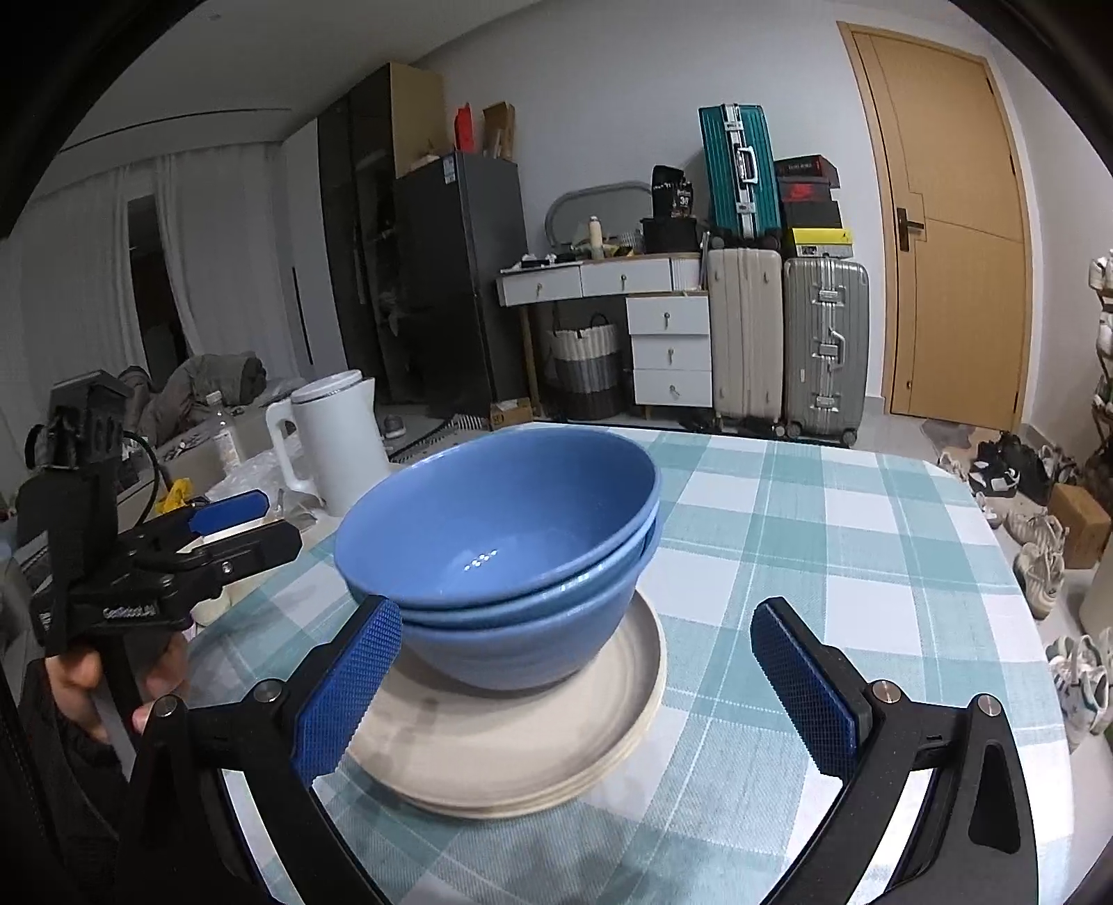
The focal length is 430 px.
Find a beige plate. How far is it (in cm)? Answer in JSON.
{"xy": [458, 749], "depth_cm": 18.3}
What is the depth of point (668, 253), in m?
1.599
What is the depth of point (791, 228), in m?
1.373
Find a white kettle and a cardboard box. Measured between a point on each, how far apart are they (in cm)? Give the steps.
White kettle: at (330, 413), depth: about 60.1 cm
Cardboard box: at (508, 413), depth: about 214.2 cm
Offset across the image: about 24.1 cm
Depth offset = 214.2 - 60.1 = 154.1 cm
Distance = sqrt(offset across the image^2 + depth offset^2) = sqrt(24.1^2 + 154.1^2) = 156.0 cm
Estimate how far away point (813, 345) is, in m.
1.454
